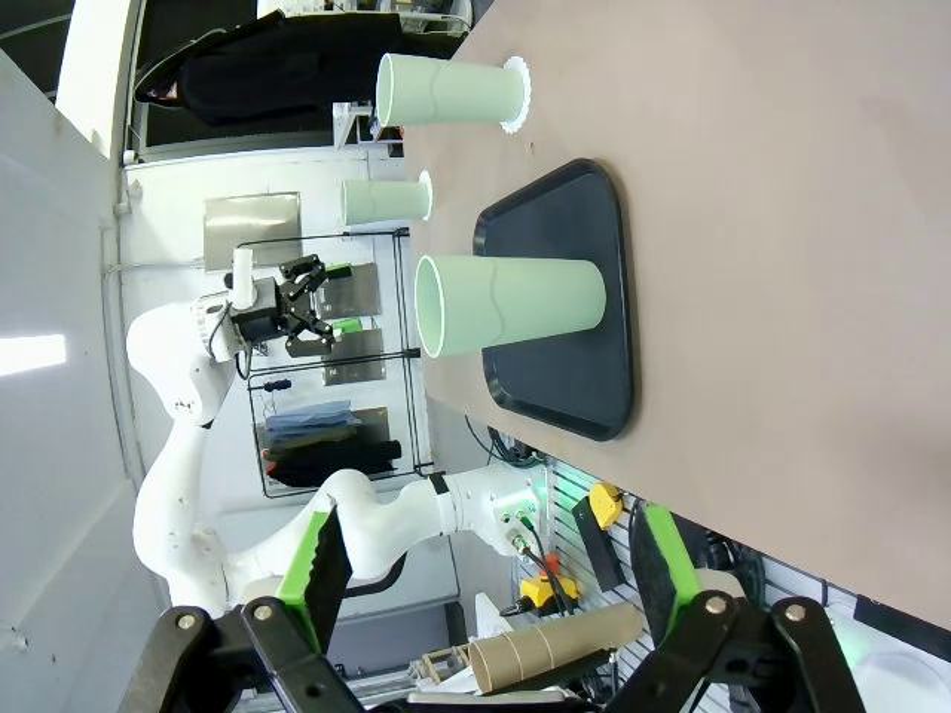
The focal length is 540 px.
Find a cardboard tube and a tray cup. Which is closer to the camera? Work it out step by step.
Cardboard tube: at (559, 640), depth ~ 66.8 cm
Tray cup: at (505, 306), depth ~ 43.7 cm
Compare the depths: 43.7 < 66.8
Answer: tray cup
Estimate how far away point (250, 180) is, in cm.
381.1
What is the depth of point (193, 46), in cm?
178.0
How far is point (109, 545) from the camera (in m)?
2.82
